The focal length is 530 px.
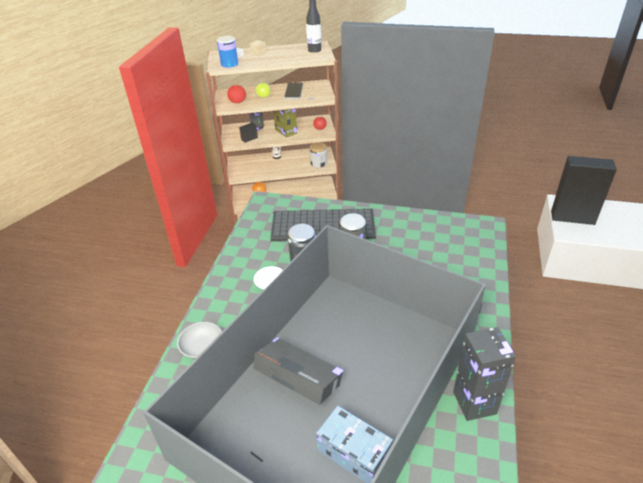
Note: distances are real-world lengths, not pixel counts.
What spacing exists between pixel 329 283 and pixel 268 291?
269 millimetres

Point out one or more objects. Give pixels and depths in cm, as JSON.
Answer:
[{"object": "box", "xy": [483, 373], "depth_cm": 97.0}, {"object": "bowl", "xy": [197, 338], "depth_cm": 125.6}]

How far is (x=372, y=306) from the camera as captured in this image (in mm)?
1315

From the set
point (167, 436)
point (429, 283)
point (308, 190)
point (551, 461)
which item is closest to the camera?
point (167, 436)

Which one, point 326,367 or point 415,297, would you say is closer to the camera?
point 326,367

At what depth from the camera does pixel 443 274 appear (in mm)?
1173

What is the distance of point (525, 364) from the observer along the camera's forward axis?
212.7 cm

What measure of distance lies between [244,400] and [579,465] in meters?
1.315

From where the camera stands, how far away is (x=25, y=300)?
2497 mm

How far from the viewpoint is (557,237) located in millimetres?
2363

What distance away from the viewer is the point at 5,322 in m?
2.398

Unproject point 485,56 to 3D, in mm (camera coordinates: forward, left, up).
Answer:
(2270, -703, 789)

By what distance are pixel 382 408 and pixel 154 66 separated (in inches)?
65.80

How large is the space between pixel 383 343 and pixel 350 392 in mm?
153

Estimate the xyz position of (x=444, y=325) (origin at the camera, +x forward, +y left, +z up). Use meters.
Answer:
(1.260, -0.293, -0.200)

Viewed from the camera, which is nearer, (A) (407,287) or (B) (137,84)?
(A) (407,287)

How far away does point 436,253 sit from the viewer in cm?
145.9

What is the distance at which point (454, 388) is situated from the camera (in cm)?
111.2
